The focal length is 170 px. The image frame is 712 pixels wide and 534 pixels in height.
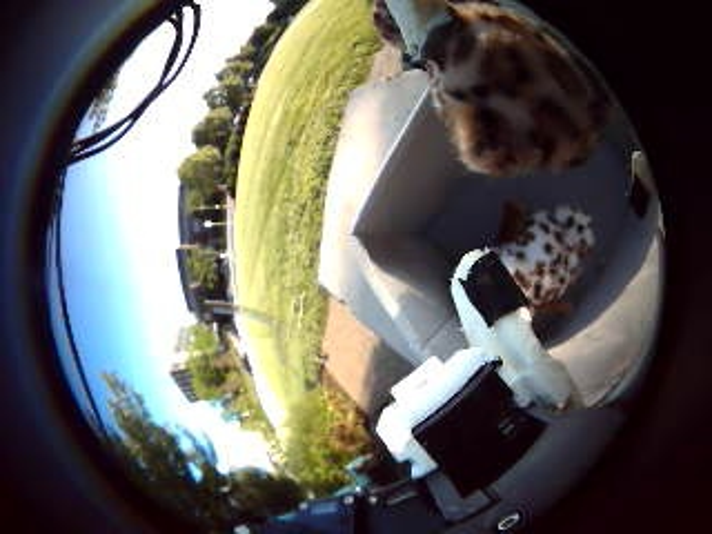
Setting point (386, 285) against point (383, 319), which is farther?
point (383, 319)

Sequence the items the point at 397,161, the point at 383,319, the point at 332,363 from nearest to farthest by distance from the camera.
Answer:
1. the point at 397,161
2. the point at 383,319
3. the point at 332,363

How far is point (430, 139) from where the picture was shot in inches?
4.34

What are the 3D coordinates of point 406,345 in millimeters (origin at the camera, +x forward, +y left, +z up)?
(323, -107, -174)

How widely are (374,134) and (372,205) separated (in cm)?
27.6

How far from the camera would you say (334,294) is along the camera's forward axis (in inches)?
19.26

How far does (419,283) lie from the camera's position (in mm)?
161

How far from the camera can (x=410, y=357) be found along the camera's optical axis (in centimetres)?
31.7

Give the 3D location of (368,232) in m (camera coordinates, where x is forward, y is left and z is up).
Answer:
(0.163, -0.013, 0.029)

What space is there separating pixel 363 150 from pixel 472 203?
0.852ft

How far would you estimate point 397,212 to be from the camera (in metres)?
0.17

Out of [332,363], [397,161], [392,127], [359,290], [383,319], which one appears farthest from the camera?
[332,363]

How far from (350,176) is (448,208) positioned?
0.806 ft

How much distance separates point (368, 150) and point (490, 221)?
27.9cm

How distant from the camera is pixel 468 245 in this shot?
7.76 inches

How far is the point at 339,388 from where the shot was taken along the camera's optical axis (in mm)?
1667

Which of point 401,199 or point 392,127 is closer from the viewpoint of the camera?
point 401,199

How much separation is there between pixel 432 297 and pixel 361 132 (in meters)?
0.38

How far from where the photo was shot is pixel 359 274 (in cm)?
39.6

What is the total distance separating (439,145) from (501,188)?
11.4 centimetres

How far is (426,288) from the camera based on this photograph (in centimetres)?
16.0

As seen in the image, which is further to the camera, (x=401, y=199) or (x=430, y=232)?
(x=430, y=232)

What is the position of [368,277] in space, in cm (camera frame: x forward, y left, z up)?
(14.8, -1.2, -1.3)
